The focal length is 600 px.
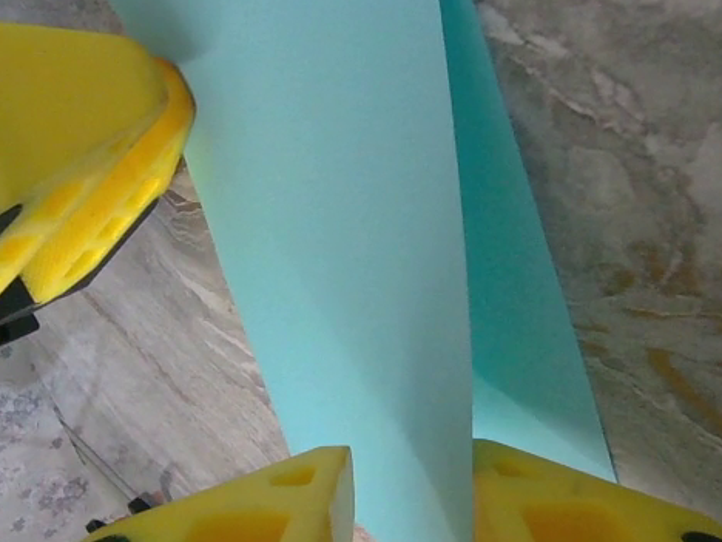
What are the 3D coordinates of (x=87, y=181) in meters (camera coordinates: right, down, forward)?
(-0.052, -0.017, 0.117)

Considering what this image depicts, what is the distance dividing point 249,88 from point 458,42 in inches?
2.08

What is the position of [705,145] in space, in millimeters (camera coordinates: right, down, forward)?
(37, -13, 62)

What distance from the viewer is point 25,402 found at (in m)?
0.65

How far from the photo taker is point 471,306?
0.10 metres

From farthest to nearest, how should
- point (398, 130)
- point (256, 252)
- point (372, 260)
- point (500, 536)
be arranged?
1. point (256, 252)
2. point (372, 260)
3. point (398, 130)
4. point (500, 536)

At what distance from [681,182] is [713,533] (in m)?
0.04

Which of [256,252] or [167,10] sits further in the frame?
[256,252]

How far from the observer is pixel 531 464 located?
0.267 feet

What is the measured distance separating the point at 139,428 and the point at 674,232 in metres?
0.36

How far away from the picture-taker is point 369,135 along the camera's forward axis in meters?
0.10

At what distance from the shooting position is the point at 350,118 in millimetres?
100

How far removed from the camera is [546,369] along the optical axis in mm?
95

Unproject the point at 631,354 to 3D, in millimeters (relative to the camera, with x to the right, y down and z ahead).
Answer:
(38, 12, 82)

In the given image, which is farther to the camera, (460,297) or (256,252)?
(256,252)

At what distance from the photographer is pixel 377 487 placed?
0.15m

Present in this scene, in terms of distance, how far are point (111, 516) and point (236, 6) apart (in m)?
0.73

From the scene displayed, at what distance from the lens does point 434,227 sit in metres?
0.10

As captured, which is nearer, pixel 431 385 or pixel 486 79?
pixel 486 79

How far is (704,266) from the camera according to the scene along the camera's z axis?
2.68 inches

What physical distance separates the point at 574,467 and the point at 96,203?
0.11m

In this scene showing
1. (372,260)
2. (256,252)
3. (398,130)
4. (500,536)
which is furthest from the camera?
(256,252)
